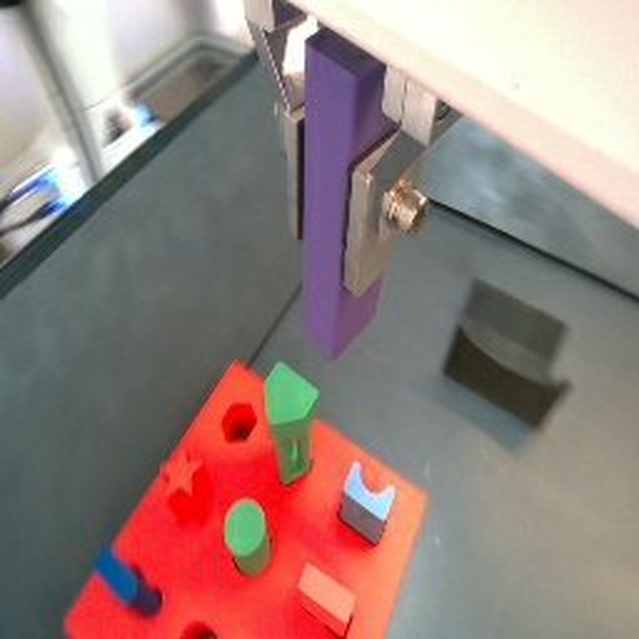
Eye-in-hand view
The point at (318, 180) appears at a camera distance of 13 centimeters.
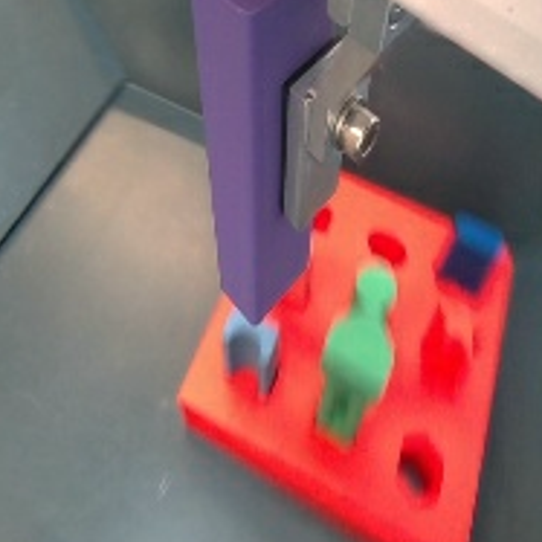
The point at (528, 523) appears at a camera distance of 34 centimeters.
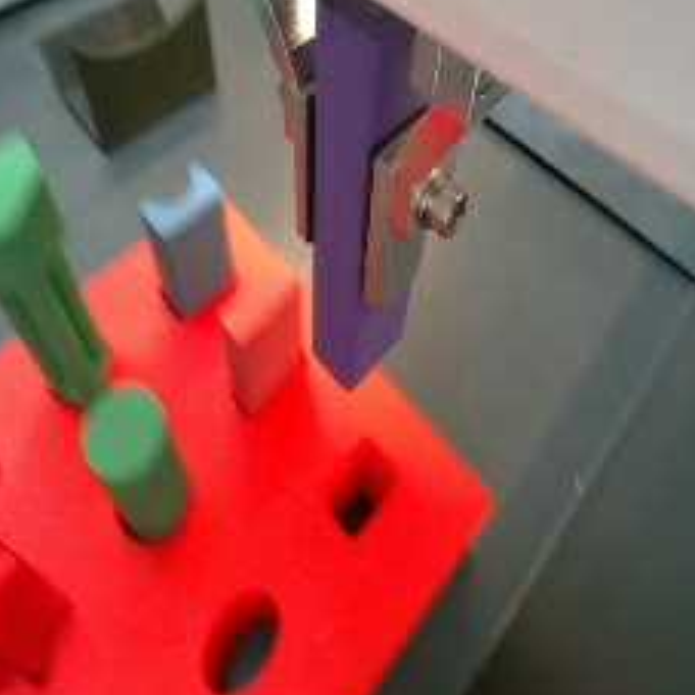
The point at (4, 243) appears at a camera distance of 17 centimeters.
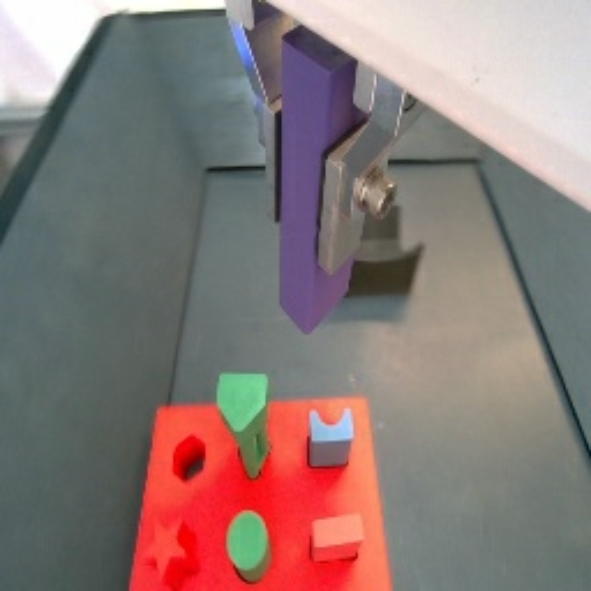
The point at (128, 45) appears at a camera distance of 59 centimeters.
